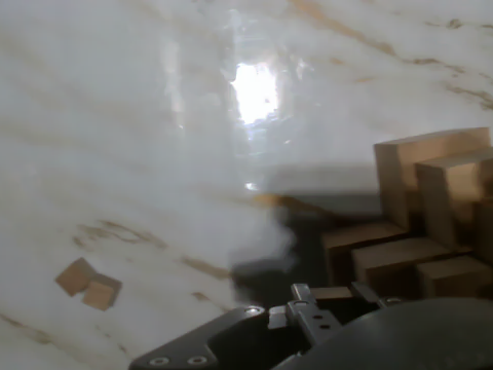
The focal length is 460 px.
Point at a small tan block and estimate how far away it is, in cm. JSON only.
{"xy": [76, 275], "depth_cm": 38.0}
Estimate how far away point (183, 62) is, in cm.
35.6
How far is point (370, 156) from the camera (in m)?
0.357
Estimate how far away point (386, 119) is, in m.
0.353
